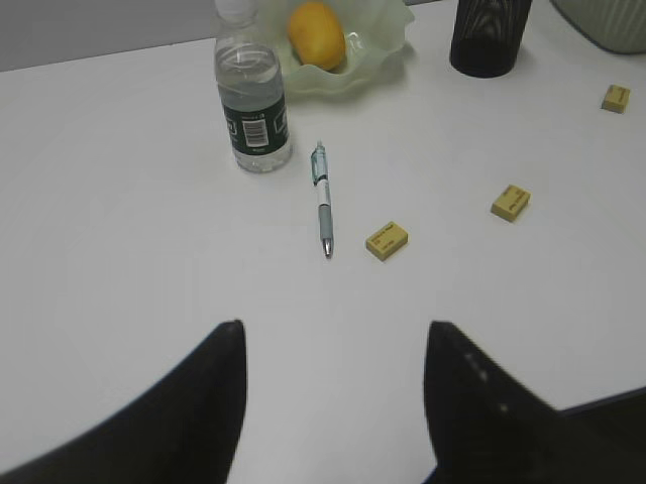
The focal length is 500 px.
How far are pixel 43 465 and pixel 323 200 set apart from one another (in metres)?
0.408

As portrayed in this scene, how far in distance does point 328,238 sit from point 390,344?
0.355 feet

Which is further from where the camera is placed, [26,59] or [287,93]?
[26,59]

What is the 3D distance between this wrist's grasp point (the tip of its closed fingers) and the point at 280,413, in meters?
0.248

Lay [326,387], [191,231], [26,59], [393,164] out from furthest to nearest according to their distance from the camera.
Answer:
[26,59] > [393,164] > [191,231] > [326,387]

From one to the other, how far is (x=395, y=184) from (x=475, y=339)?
0.172 m

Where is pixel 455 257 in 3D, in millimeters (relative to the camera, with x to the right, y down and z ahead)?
(113, 30, 423)

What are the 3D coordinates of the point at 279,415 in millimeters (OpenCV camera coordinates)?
(-30, 134, 343)

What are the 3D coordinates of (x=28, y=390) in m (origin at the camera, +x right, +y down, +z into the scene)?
(-0.214, 0.123, 0.365)

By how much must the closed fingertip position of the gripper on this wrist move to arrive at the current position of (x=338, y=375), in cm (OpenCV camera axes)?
(0.9, 8.0, 24.0)

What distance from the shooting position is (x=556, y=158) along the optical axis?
49.5cm

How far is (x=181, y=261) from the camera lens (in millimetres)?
435

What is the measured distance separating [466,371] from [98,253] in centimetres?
41.9

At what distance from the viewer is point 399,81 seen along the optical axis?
594 millimetres

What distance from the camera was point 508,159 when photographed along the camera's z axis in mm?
498

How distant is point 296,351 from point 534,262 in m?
0.211

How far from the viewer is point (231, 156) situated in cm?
52.1

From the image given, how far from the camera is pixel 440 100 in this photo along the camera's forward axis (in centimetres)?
56.6

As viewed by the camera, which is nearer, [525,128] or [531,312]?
[531,312]

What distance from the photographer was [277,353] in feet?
1.225

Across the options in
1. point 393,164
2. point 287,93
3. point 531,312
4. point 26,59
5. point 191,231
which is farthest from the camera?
point 26,59

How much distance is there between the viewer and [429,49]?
2.080 feet

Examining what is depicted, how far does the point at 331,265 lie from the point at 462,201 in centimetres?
14.2

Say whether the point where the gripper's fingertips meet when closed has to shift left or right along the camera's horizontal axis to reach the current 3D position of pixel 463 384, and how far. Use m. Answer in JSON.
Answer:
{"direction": "right", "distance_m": 0.023}

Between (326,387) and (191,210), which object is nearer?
(326,387)

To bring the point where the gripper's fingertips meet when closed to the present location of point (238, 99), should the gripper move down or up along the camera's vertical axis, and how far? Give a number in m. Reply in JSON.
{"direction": "up", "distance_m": 0.140}

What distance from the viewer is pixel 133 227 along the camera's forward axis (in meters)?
0.463
